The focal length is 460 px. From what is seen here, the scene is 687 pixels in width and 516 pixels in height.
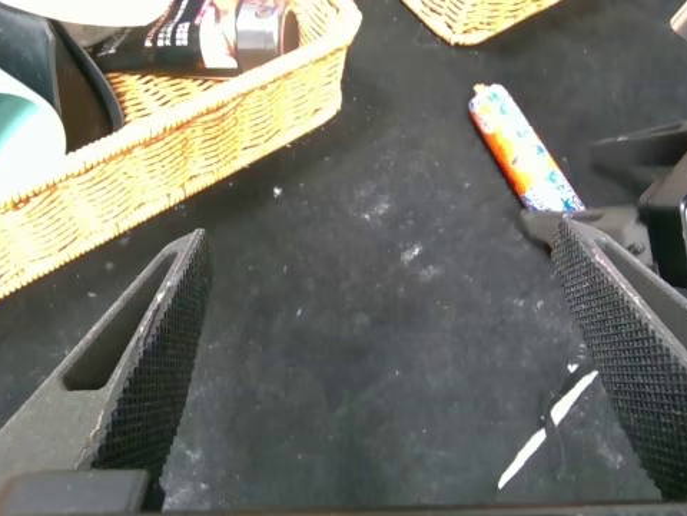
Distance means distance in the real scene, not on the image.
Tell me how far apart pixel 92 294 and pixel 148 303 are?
17.1 centimetres

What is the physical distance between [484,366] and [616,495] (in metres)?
0.086

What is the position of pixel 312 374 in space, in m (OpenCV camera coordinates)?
(-0.016, 0.059, 0.236)

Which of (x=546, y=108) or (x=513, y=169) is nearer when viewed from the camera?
(x=513, y=169)

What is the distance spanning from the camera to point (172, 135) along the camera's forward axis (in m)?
0.226

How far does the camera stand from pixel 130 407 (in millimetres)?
77

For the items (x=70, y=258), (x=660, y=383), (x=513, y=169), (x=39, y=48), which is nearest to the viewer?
(x=660, y=383)

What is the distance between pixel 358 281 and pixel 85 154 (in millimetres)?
147

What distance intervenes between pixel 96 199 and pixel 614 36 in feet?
1.375

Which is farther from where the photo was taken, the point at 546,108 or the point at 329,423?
the point at 546,108

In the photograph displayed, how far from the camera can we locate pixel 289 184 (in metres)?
0.283

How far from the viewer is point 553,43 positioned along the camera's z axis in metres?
0.373

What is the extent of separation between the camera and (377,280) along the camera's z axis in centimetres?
26.3

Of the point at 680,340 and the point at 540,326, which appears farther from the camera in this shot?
the point at 540,326

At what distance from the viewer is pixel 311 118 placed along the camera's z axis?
0.973 feet

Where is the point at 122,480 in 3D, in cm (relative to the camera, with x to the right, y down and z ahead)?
(-2.9, 3.0, 6.1)

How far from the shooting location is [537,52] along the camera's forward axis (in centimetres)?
36.6

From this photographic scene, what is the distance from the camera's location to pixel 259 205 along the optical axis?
27.4 cm

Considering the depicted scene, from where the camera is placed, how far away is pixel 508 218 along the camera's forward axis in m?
0.291

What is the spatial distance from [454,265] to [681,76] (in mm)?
287

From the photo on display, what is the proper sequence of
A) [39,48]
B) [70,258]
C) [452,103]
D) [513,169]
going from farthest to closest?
[452,103]
[513,169]
[70,258]
[39,48]

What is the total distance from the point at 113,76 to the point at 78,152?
0.395 ft

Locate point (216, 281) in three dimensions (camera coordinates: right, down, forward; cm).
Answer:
(-6.9, 1.3, 25.2)
